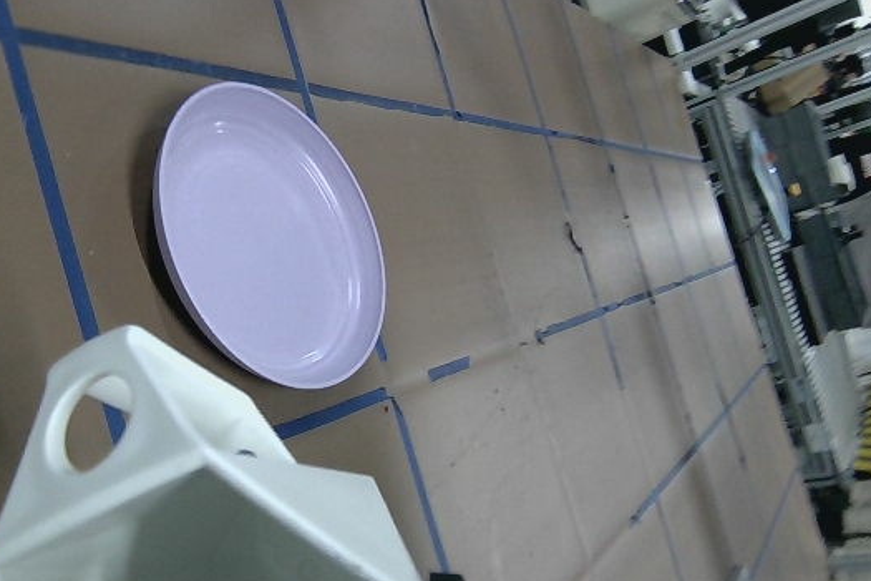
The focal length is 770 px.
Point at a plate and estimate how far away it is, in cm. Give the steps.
Pixel: (262, 218)
Edges: (196, 94), (339, 381)
Apparent span = sqrt((339 - 196)^2 + (381 - 94)^2) = 321 px
Actual span: about 19.3 cm
Depth = focal length * actual span / apparent span = 770 * 19.3 / 321 = 46.3 cm
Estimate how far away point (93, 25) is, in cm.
43.1
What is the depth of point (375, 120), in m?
0.646
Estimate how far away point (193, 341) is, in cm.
43.4
